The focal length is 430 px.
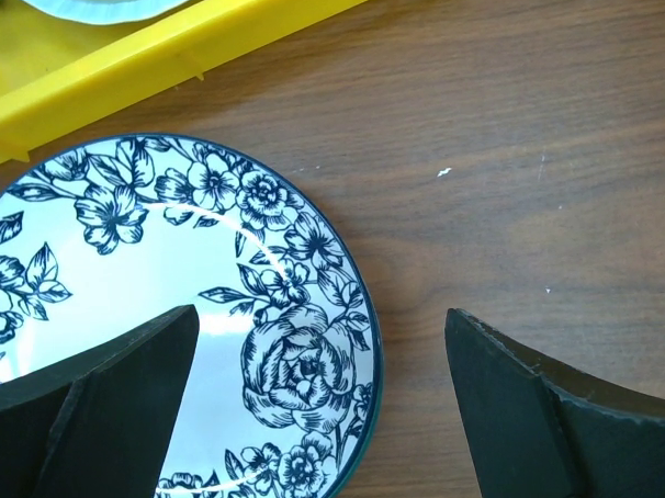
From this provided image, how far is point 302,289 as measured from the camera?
21.5cm

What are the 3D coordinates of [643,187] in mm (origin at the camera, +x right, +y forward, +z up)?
(170, 228, 34)

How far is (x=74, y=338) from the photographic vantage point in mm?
227

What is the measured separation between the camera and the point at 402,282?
246 mm

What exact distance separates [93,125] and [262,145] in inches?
4.39

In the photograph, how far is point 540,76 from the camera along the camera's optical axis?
0.775ft

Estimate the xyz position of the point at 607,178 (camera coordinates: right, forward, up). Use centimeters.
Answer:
(15.2, 23.1, 3.9)

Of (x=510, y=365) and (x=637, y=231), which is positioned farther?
(x=637, y=231)

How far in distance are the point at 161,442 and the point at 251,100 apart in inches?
7.89

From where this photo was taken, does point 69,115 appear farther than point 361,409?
Yes

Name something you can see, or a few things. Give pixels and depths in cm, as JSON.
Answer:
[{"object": "floral plate", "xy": [171, 257], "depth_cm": 21.9}, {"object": "yellow tray", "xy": [149, 61], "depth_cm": 21.4}, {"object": "blue-patterned plate", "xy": [149, 257], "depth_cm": 22.0}]

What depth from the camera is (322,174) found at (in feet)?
0.830

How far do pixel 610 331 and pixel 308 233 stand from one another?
175 mm

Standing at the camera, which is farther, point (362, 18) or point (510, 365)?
point (362, 18)

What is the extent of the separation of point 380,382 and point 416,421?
0.194 feet

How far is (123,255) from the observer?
22.1 centimetres

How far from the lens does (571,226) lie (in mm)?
233

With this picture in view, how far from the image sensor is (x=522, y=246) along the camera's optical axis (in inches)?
9.33
